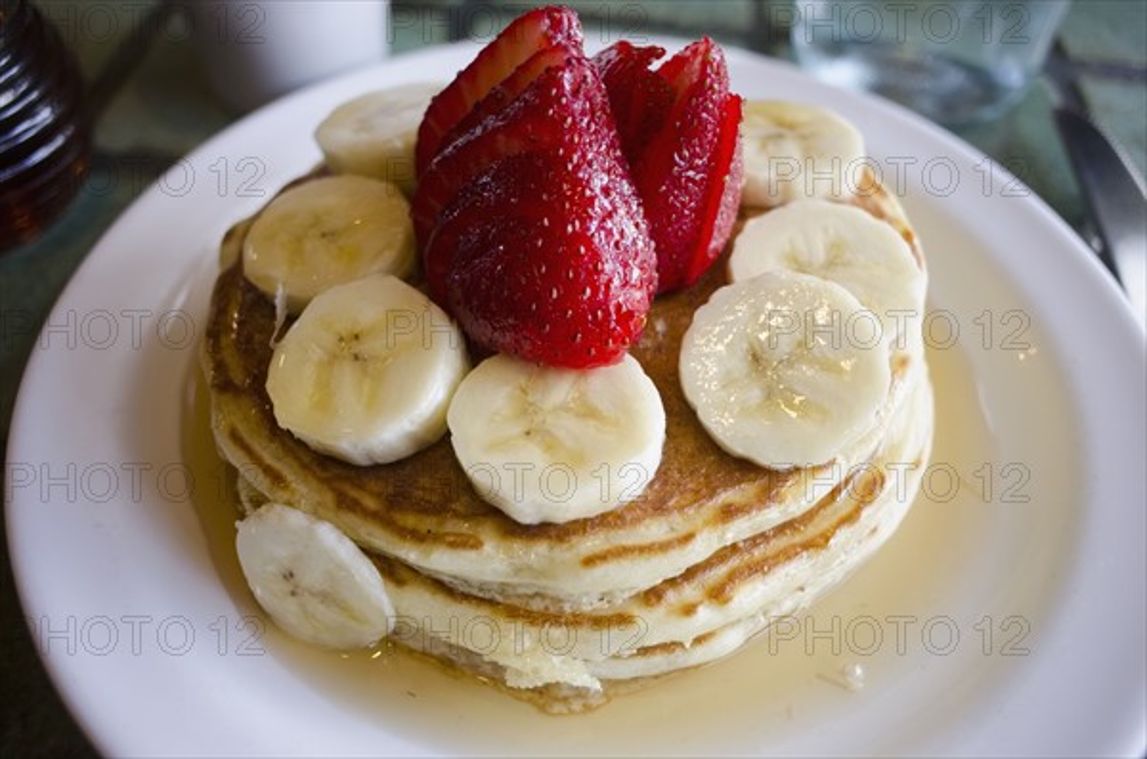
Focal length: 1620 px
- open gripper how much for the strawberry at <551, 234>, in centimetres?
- Looks like 3.3 cm.
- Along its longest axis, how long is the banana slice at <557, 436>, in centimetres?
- Best guess, 3.3 cm.
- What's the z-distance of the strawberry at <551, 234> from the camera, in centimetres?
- Looks like 24.5 cm.
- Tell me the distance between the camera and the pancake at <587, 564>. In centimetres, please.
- I'd estimate 24.7 cm.
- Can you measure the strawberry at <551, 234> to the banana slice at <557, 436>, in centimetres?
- Somewhere around 3.1 cm.
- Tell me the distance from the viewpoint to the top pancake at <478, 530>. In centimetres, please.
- 24.9 cm or so.
